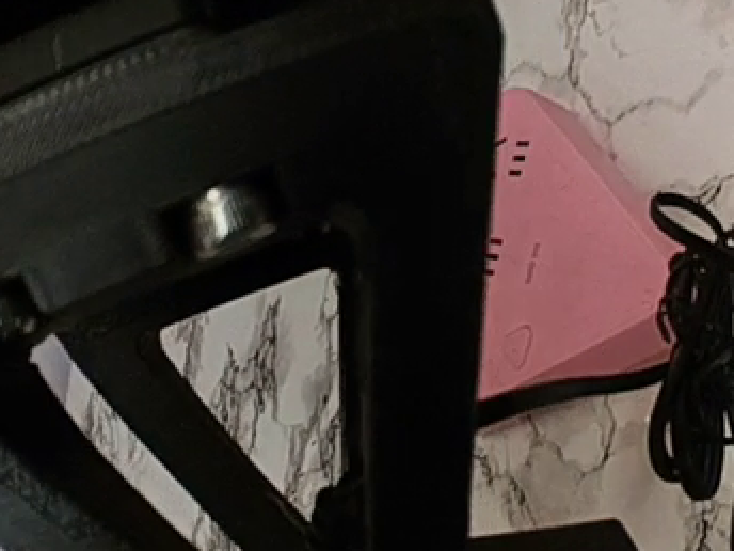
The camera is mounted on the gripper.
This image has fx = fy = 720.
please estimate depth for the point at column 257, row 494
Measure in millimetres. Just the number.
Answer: 116
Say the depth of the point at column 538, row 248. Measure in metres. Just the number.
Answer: 0.266
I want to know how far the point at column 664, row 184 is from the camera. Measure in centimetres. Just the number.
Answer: 27.3
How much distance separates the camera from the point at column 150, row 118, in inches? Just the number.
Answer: 2.0
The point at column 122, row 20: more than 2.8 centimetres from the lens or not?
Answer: Yes
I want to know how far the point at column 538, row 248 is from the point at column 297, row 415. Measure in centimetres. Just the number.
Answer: 19.6
